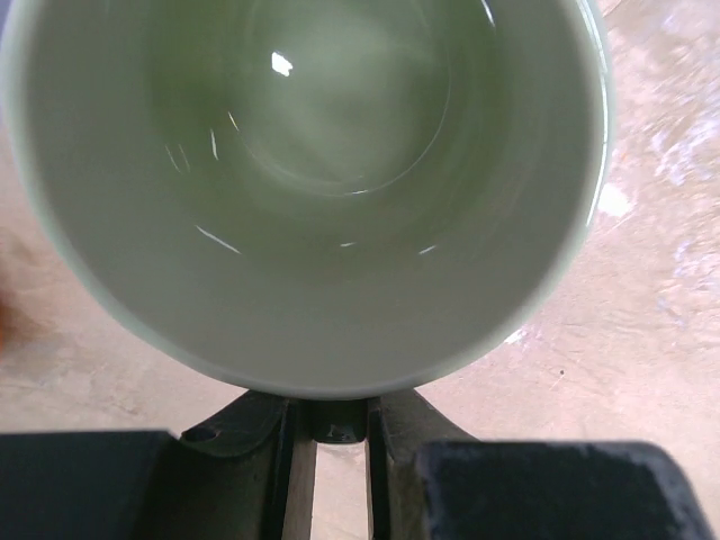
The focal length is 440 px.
Pixel <1, 149> is at a depth of 0.190 m.
Pixel <214, 68> is at a depth of 0.116 m.
Pixel <48, 137> is at a depth of 0.065 m.
Pixel <674, 198> is at a depth of 0.198 m.
Pixel <410, 237> is at a depth of 0.111 m.
